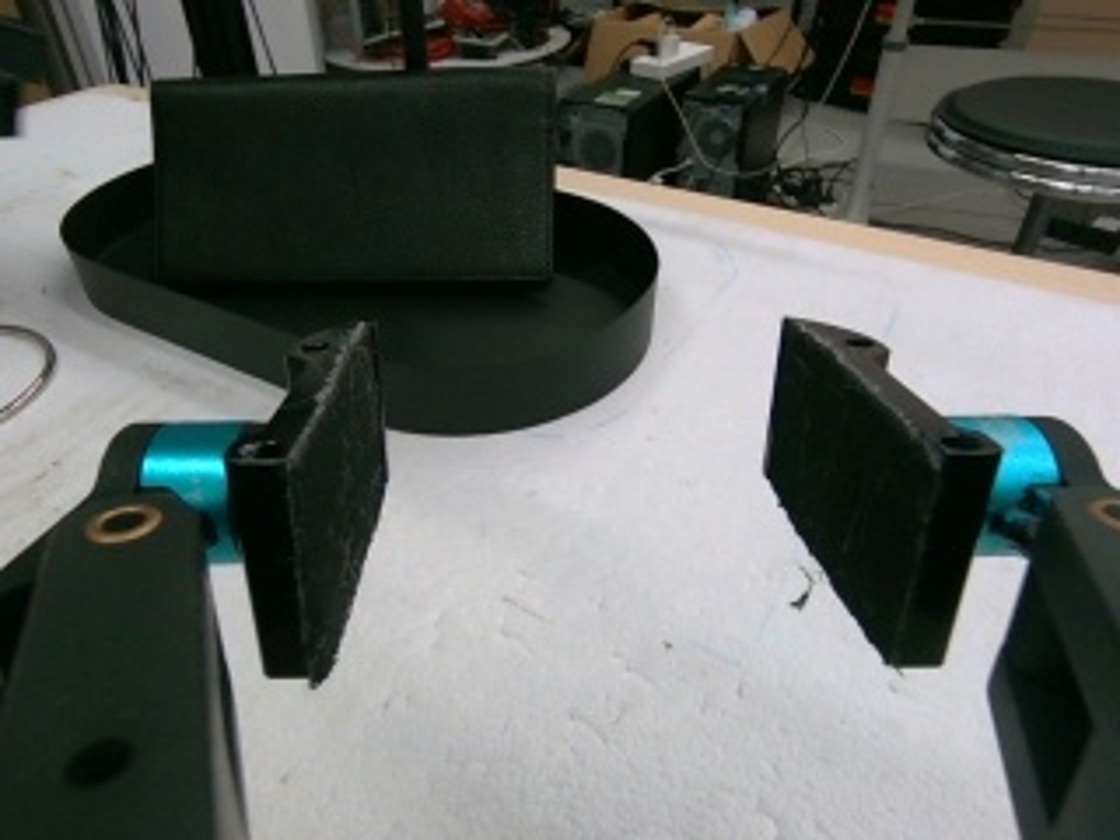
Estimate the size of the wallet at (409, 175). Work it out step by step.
Physical span ~ 18.3 cm
Endpoints: (155, 175), (551, 175)
Span in the image = 551 - 155 = 396 px
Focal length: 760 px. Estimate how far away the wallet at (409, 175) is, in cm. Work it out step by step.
Depth = focal length * physical span / span in the image = 760 * 18.3 / 396 = 35.1 cm
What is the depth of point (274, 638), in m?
0.08
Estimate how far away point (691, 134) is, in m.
1.62
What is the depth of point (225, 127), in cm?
34.4
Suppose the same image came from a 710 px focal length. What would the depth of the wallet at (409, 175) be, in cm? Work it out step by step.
Depth = focal length * physical span / span in the image = 710 * 18.3 / 396 = 32.8 cm
